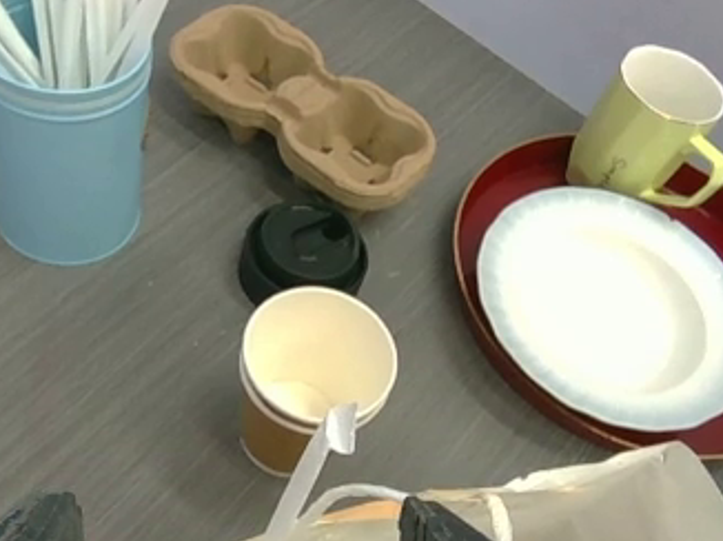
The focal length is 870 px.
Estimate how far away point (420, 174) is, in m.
0.637
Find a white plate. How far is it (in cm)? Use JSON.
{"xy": [606, 300], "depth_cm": 64.4}
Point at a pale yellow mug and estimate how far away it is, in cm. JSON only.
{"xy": [657, 116], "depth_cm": 61.8}
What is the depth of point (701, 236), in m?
0.723
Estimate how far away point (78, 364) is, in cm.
57.6
